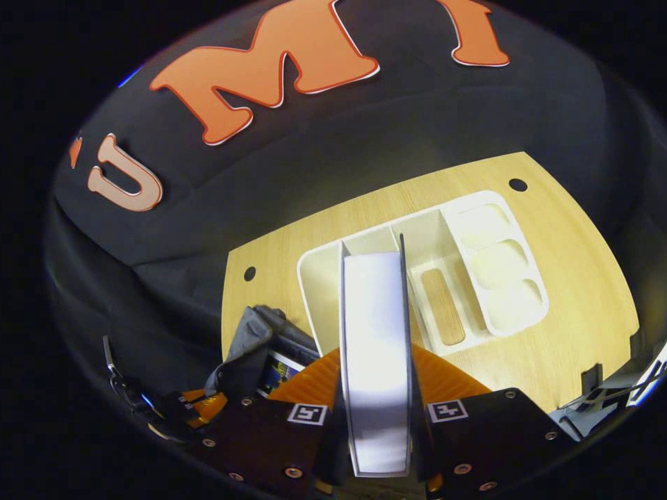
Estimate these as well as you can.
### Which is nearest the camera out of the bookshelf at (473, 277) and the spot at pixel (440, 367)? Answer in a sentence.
Checking the bookshelf at (473, 277) against the spot at pixel (440, 367), the one with less depth is the spot at pixel (440, 367).

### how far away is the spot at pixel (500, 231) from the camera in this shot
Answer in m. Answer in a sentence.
The spot at pixel (500, 231) is at a depth of 0.254 m.

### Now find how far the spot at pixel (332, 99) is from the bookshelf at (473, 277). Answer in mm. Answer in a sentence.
Taking depth into account, the bookshelf at (473, 277) and the spot at pixel (332, 99) are 411 mm apart.

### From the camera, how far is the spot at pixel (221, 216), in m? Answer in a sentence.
In this image, the depth of the spot at pixel (221, 216) is roughly 0.607 m.

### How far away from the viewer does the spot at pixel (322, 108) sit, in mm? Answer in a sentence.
The spot at pixel (322, 108) sits 345 mm from the camera.

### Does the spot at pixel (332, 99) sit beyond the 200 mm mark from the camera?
Yep

